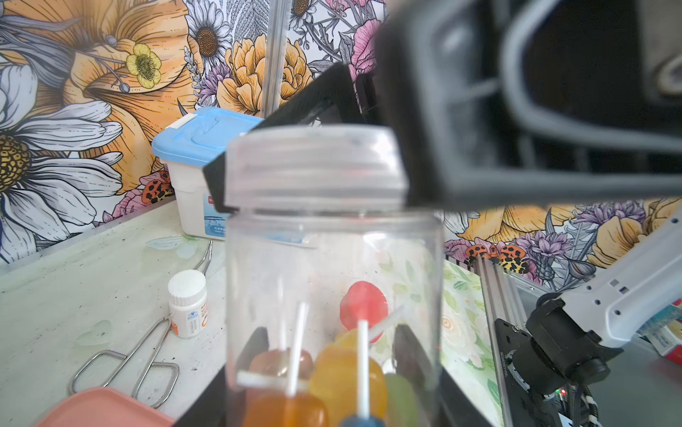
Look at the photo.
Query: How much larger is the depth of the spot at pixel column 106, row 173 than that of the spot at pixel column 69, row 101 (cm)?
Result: 8.2cm.
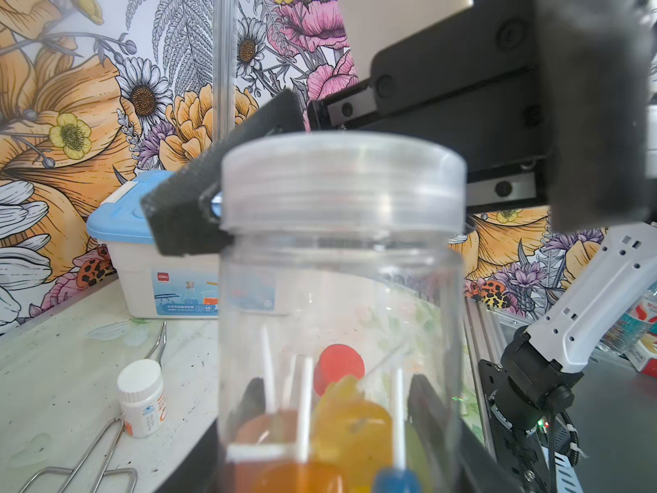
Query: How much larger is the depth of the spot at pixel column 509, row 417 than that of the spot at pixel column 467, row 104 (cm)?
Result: 33.7cm.
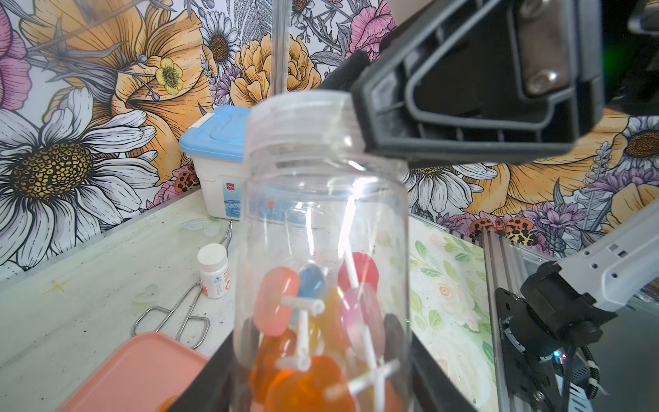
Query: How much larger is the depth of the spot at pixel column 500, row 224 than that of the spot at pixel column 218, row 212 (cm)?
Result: 11.4cm.
